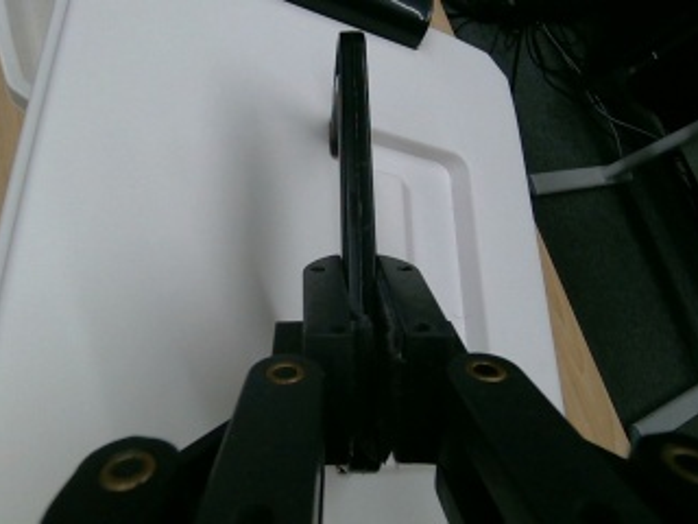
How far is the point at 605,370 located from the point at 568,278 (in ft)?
0.872

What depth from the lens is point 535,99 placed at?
1.550 m

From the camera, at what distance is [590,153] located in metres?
1.593

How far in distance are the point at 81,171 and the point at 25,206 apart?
0.97 inches

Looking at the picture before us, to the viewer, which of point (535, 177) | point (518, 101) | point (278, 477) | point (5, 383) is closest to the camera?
point (278, 477)

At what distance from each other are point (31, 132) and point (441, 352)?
0.518ft

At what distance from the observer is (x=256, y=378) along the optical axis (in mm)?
69

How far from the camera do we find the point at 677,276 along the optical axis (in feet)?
5.286

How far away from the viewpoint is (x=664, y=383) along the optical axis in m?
1.434

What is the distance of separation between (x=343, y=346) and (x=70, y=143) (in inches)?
5.44

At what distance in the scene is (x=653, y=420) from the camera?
1.347 metres

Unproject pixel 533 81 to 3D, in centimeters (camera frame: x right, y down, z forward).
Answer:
(59.4, -58.3, 157.0)

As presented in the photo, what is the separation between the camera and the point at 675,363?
1482mm

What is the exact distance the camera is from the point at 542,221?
1.396 metres

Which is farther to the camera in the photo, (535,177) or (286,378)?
(535,177)

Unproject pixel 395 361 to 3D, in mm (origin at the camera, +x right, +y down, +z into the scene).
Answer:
(8, 17, 80)

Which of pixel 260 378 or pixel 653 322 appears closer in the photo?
pixel 260 378

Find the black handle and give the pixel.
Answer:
(354, 164)
